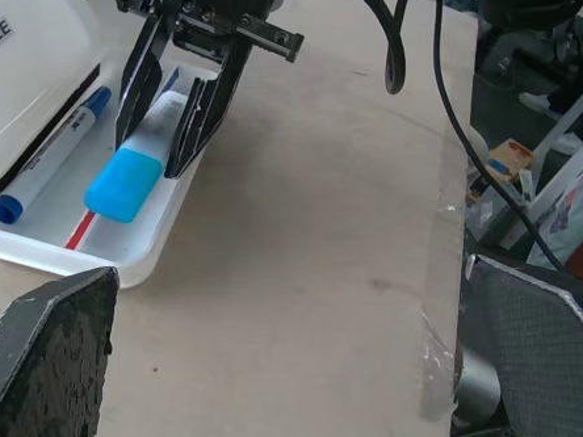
**Question:** How far is point (x=426, y=273) from where the picture was taken?
[A] 31 cm
[B] 205 cm
[C] 110 cm
[D] 58 cm
**Answer:** [A] 31 cm

**Question:** How far is point (x=173, y=407) from where the picture was taken?
[A] 20 cm
[B] 10 cm
[C] 42 cm
**Answer:** [A] 20 cm

**Question:** How far is point (x=143, y=190) from where the picture was taken?
[A] 36 cm
[B] 52 cm
[C] 24 cm
**Answer:** [C] 24 cm

**Question:** How far is point (x=374, y=353) from where the picture was taken?
[A] 47 cm
[B] 26 cm
**Answer:** [B] 26 cm

**Question:** How far is point (x=335, y=108) from where the picture was taken?
[A] 239 cm
[B] 75 cm
[C] 42 cm
[D] 134 cm
**Answer:** [C] 42 cm

**Question:** How far is point (x=364, y=130) from where the picture was taken?
[A] 41 cm
[B] 166 cm
[C] 104 cm
[D] 66 cm
**Answer:** [A] 41 cm

**Question:** Quick one: depth of point (x=97, y=158)?
[A] 54 cm
[B] 29 cm
**Answer:** [B] 29 cm

**Question:** dist point (x=97, y=158) to point (x=374, y=353)?
[A] 18 cm
[B] 36 cm
[C] 69 cm
[D] 10 cm
**Answer:** [A] 18 cm

